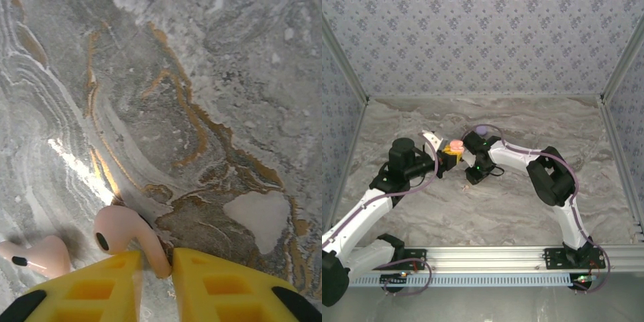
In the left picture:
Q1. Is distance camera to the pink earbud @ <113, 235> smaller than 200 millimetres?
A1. yep

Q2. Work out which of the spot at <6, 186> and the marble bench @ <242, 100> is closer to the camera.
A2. Pretty sure it's the marble bench @ <242, 100>.

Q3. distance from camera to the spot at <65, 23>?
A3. Depth: 8.2 centimetres.

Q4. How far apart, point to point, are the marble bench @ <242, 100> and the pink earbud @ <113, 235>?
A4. About 5.8 centimetres, straight-line.

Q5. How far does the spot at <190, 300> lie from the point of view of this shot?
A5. It's 6.0 centimetres away.

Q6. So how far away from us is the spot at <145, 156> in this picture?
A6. The camera is 8.7 centimetres from the spot at <145, 156>.

